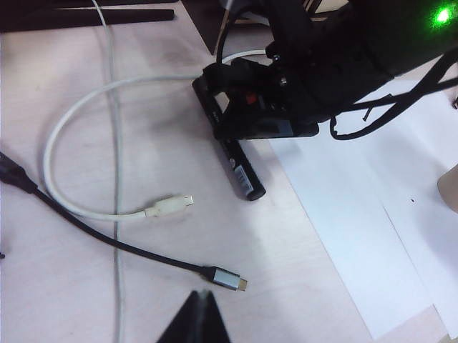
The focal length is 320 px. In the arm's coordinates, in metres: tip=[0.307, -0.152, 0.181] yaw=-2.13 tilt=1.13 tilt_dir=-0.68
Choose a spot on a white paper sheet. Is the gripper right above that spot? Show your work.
White paper sheet: at (366, 191)
Spot straight below the gripper: below the picture
Offset right in the picture ~ 0.185 m
Offset up in the picture ~ 0.156 m
Picture right, in the arm's axes = (cos(yaw), sin(yaw)) = (cos(-2.13), sin(-2.13)) = (-0.531, -0.848)
Picture up, in the arm's axes = (-sin(yaw), cos(yaw)) = (0.848, -0.531)
Move = offset right * picture right + offset up * picture up = 0.185 * (-0.531, -0.848) + 0.156 * (0.848, -0.531) = (0.034, -0.240) m
Target = tip + move = (0.307, -0.152) + (0.034, -0.240) = (0.341, -0.392) m
Length of the move = sqrt(0.034**2 + (-0.240)**2) = 0.242 m
Lined up (within 0.02 m)? 0.242 >= 0.02, so no
